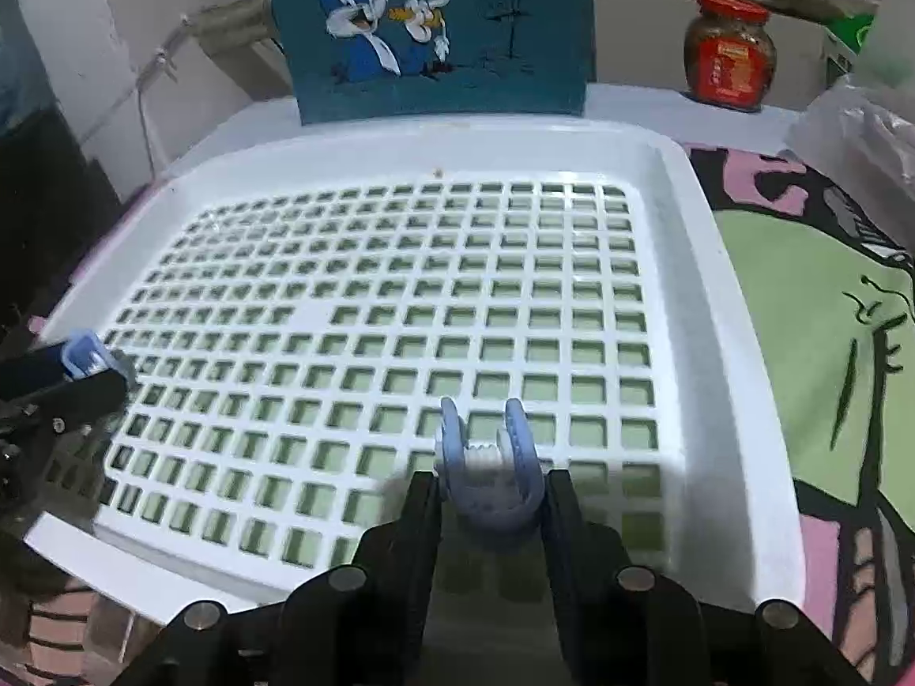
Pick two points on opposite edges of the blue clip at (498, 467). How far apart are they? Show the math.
Actual span: about 2.5 cm
Edges: (438, 467), (541, 468)
Apparent span = sqrt((541 - 438)^2 + (468 - 467)^2) = 103 px
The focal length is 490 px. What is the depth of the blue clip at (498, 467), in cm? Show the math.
Depth = focal length * actual span / apparent span = 490 * 2.5 / 103 = 11.9 cm
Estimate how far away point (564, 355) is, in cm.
16.2
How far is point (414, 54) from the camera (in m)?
0.333
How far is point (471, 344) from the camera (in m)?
0.169
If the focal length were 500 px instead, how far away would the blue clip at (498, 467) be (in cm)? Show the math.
Depth = focal length * actual span / apparent span = 500 * 2.5 / 103 = 12.1 cm
